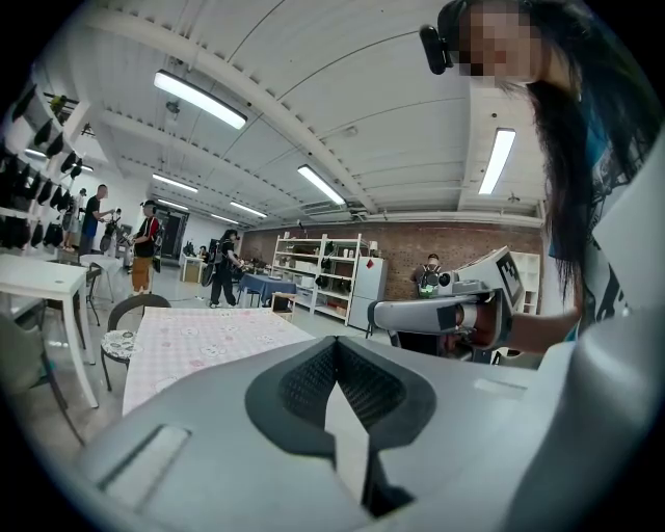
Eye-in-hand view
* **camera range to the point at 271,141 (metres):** 1.98
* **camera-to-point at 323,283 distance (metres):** 3.79
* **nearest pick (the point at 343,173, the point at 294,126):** point at 294,126
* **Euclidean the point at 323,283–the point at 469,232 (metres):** 3.45
